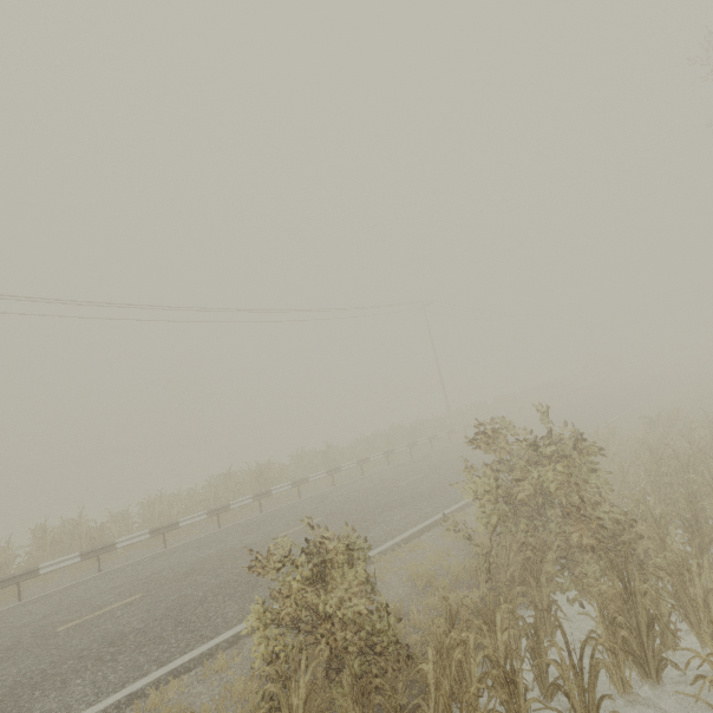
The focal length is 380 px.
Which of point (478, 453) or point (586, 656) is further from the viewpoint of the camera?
point (478, 453)

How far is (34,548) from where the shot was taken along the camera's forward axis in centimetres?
1327

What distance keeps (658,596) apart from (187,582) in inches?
406

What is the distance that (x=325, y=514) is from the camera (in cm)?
1398

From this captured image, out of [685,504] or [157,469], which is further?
[157,469]

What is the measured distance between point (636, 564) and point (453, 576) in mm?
3564

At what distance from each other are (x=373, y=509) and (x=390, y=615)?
8.31 m

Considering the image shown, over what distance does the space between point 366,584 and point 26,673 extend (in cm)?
716

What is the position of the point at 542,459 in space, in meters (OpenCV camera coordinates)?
(3.77, 2.14, 7.74)

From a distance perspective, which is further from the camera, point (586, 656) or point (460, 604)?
point (586, 656)

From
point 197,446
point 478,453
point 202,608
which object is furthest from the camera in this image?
point 197,446

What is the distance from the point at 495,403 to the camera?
34667 millimetres

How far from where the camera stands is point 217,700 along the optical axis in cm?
601

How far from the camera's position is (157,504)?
50.4 feet

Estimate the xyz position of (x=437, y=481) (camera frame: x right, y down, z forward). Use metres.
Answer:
(3.41, 5.36, 16.05)

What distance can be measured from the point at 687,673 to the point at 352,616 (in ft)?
17.1

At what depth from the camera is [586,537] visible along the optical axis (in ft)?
21.9

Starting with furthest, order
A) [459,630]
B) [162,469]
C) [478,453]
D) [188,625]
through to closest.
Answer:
[162,469] > [478,453] > [188,625] > [459,630]

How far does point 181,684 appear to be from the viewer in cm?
657

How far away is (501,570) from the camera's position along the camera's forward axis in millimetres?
8305
